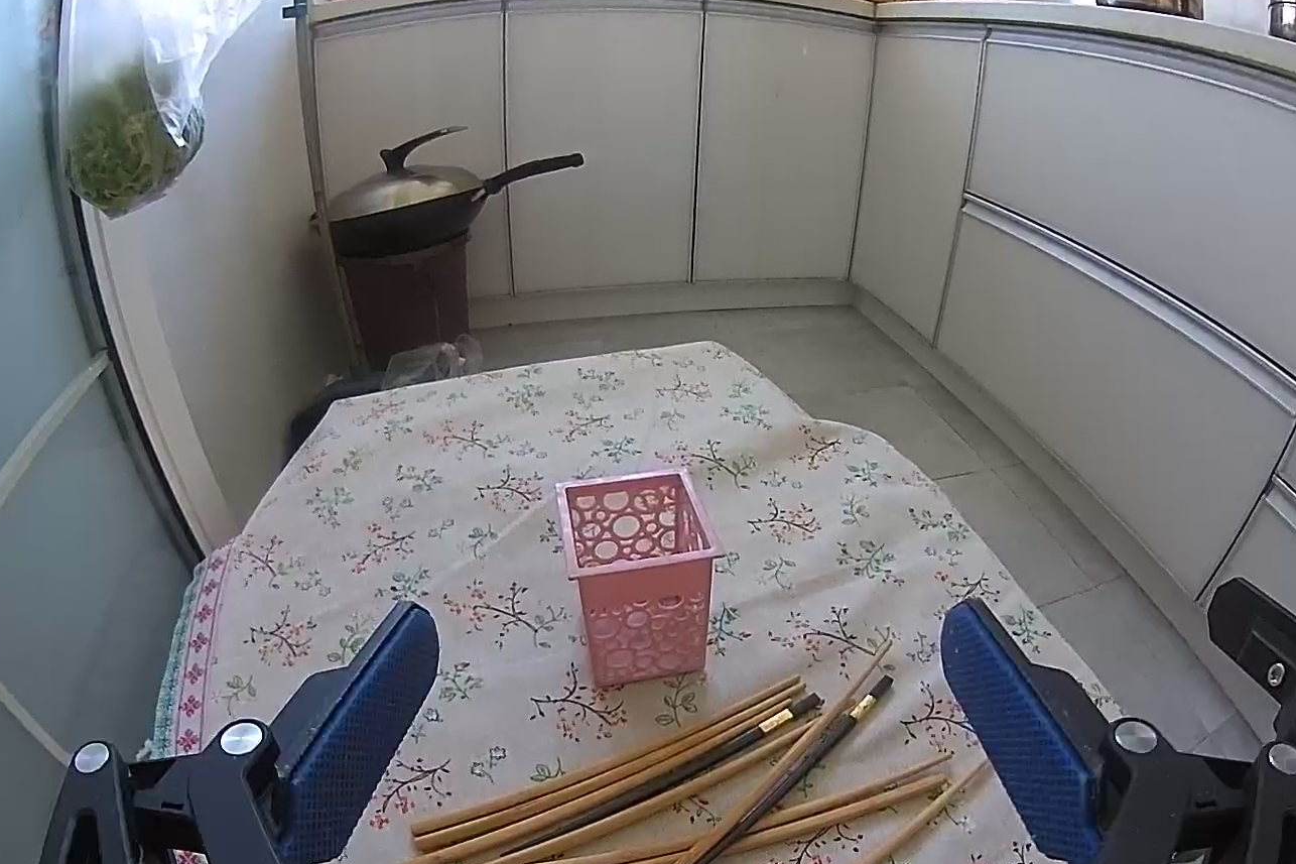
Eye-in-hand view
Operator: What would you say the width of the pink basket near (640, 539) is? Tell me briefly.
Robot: Edge to edge, the pink basket near (640, 539) spans 2.7 inches.
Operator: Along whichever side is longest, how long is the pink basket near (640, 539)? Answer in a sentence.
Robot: The longest side of the pink basket near (640, 539) is approximately 4.7 inches.
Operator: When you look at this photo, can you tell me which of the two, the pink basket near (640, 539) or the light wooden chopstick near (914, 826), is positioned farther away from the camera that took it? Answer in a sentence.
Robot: As for the pink basket near (640, 539) and the light wooden chopstick near (914, 826), the farther away is the pink basket.
